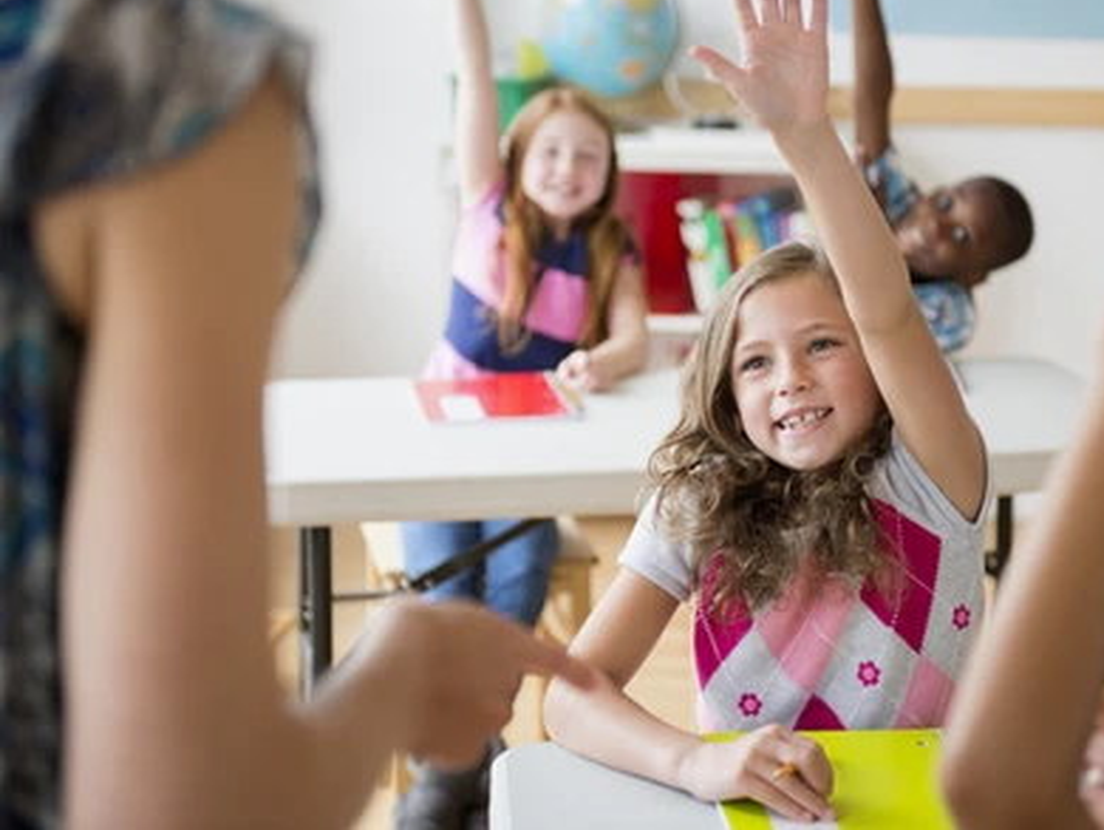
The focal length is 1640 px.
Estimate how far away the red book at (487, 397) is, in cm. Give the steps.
Edges: (418, 401), (572, 394)
True span: about 23.6 cm
Span in the image = sqrt((572 - 418)^2 + (401 - 394)^2) = 154 px
Distance = focal length * true span / span in the image = 1640 * 23.6 / 154 = 251.3 cm
